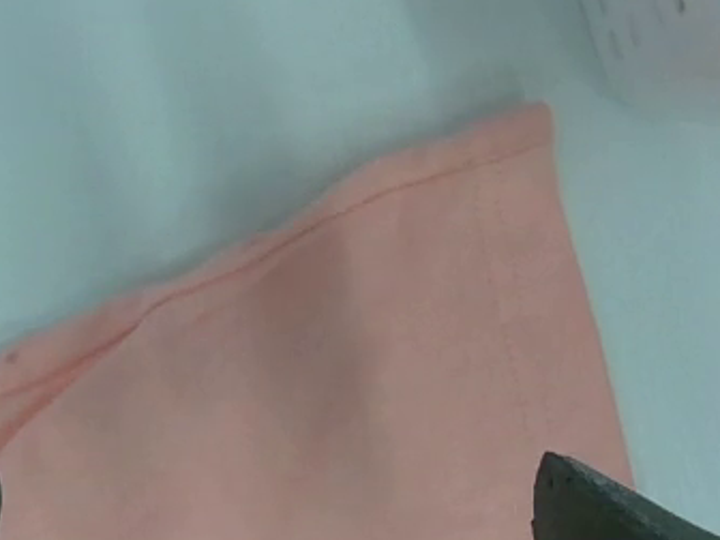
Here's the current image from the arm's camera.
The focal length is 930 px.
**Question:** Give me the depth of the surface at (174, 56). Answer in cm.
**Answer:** 22.3 centimetres

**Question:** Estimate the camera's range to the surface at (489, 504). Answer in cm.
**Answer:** 23.3 centimetres

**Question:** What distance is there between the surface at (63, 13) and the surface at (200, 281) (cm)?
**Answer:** 7.0 centimetres

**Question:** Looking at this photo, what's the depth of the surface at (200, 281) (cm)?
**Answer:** 22.1 centimetres

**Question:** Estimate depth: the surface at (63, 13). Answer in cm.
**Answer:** 21.7 centimetres

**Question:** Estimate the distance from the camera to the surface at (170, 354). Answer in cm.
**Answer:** 21.8 centimetres

